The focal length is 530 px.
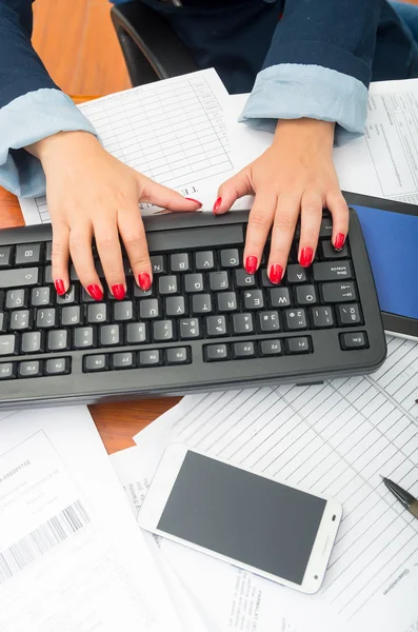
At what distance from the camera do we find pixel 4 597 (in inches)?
16.5

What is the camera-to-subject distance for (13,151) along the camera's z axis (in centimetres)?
55

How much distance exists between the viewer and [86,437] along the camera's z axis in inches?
18.4

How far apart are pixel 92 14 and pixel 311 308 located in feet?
3.74

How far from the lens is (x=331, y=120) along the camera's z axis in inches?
21.7

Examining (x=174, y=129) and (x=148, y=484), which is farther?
(x=174, y=129)

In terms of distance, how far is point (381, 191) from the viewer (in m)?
0.55

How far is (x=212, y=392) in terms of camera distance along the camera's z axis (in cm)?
47

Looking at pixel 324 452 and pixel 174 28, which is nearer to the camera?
pixel 324 452

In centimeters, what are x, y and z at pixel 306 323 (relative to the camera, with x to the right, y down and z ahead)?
(8, 1, 46)

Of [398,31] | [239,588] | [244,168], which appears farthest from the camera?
[398,31]

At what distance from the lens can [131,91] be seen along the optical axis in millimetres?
622

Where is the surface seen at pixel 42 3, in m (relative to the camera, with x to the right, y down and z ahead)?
(-0.39, -0.74, 1.26)

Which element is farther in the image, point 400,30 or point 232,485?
point 400,30

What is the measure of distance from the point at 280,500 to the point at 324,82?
0.42m

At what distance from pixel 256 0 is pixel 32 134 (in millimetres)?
410

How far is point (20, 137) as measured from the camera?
525mm

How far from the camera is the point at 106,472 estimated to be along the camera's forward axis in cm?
45

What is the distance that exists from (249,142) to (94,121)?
175mm

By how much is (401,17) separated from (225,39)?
254 mm

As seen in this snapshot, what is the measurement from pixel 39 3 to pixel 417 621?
141cm

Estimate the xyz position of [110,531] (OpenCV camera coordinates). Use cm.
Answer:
(-8, 18, 44)

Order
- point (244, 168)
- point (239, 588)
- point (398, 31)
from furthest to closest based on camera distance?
point (398, 31) → point (244, 168) → point (239, 588)
